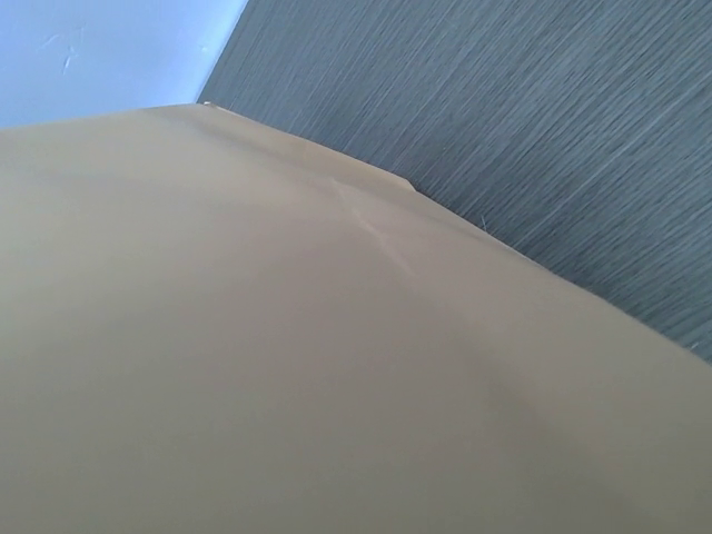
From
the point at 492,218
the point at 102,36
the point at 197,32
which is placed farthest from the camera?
the point at 197,32

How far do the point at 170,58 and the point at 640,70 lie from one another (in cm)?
40.8

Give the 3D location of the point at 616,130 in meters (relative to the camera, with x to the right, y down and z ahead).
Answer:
(0.110, -0.058, 0.183)

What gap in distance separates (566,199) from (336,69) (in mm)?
185

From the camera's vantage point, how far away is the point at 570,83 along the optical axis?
197mm

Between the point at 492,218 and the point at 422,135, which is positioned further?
the point at 422,135

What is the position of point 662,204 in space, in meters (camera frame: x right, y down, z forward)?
(0.121, -0.025, 0.171)

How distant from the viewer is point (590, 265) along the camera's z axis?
0.613 ft

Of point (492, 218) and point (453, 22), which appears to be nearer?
point (492, 218)

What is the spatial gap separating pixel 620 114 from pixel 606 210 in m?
0.041

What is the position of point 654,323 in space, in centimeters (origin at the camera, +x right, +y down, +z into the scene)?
(11.7, 2.2, 17.0)

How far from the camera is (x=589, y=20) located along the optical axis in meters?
0.193

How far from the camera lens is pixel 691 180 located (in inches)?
6.50

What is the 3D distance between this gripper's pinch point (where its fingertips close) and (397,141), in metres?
0.147

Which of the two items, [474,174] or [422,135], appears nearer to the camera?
[474,174]

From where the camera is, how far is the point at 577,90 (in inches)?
7.66

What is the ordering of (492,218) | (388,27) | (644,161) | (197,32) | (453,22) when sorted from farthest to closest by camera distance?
1. (197,32)
2. (388,27)
3. (453,22)
4. (492,218)
5. (644,161)

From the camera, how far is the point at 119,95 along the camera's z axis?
430 mm

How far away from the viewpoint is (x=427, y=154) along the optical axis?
246 mm

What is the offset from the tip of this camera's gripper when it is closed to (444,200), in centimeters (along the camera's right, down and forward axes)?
(5.0, -5.4, 8.7)

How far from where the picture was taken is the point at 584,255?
0.618ft

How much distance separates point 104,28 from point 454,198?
0.359 meters

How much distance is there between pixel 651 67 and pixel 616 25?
2.6cm

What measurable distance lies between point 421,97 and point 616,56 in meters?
0.100

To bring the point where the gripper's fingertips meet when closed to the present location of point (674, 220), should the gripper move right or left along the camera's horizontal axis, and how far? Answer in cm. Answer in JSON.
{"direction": "right", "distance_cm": 12.6}

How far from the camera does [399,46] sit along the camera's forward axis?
0.869ft
